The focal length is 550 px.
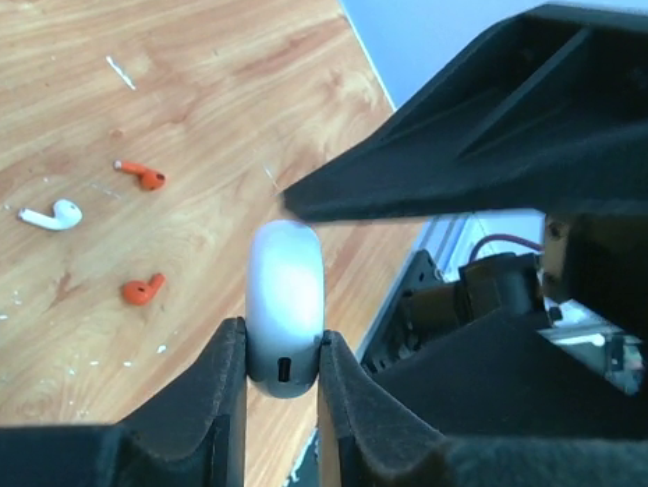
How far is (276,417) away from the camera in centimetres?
9.0

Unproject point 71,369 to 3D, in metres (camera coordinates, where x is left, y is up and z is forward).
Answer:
(0.135, -0.067, 0.280)

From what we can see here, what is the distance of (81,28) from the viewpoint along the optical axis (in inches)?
13.70

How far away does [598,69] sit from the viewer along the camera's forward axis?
133 mm

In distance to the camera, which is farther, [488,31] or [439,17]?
[439,17]

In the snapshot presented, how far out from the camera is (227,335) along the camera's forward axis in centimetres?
12.6

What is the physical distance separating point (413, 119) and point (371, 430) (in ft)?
0.279

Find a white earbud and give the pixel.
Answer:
[66, 216]

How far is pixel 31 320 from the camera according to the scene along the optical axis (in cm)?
27.0

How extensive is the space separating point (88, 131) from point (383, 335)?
1.061 feet

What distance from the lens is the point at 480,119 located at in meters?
0.138

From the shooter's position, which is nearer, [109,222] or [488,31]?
[488,31]

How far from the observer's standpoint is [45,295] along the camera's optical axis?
0.279 metres

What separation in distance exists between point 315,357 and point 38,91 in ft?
0.897

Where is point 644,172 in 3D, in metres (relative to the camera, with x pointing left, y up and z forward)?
(-0.060, 0.013, 0.106)

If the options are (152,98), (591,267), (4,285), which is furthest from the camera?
(152,98)

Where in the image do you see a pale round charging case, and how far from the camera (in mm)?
(284, 304), 128 mm

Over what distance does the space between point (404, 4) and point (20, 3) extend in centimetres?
53.2

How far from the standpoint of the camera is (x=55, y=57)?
32.6cm
